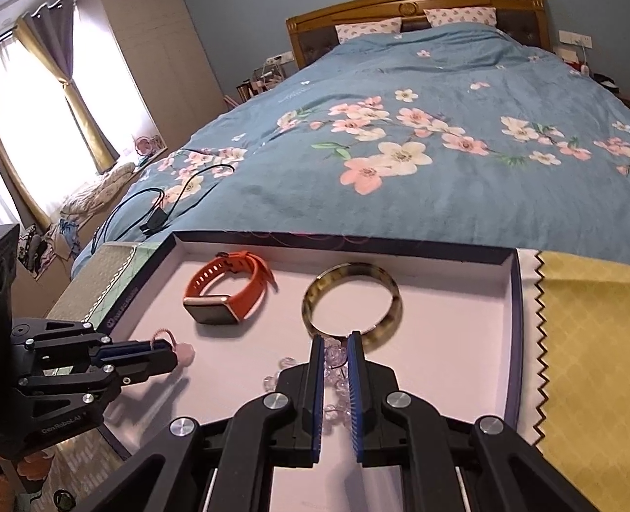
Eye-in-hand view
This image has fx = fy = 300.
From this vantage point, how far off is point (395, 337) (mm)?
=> Depth: 162 mm.
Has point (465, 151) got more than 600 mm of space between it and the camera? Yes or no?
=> No
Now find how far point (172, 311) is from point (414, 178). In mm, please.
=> approx 337 mm
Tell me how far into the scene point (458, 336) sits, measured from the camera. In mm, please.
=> 149 mm.
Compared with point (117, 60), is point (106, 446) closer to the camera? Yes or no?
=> Yes
